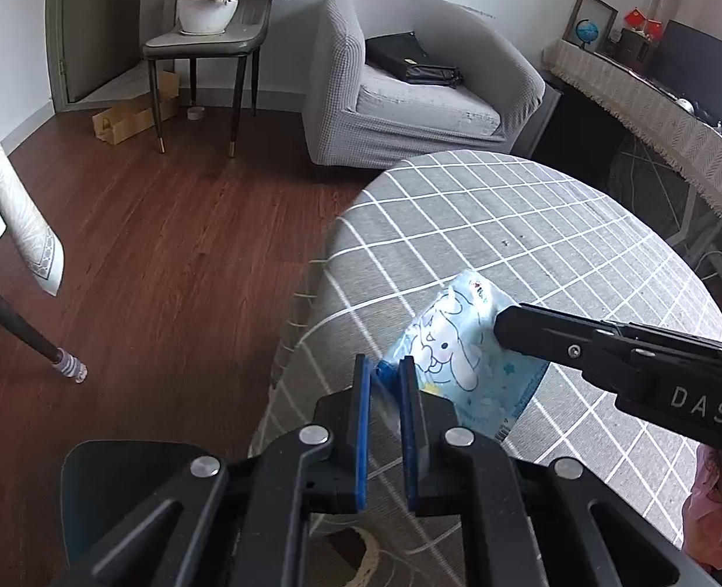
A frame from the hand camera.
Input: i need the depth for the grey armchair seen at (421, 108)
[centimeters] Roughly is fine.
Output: Roughly 92 cm from the viewpoint.
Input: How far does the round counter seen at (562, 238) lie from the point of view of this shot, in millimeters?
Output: It's roughly 291 mm from the lens.
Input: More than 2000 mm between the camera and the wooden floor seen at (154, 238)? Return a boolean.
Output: False
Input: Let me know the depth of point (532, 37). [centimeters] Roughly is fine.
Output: Its depth is about 118 cm.
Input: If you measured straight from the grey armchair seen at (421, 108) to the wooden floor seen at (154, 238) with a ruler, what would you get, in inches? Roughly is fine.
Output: About 33 in.
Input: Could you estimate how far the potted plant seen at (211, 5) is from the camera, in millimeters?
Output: 824 mm from the camera.
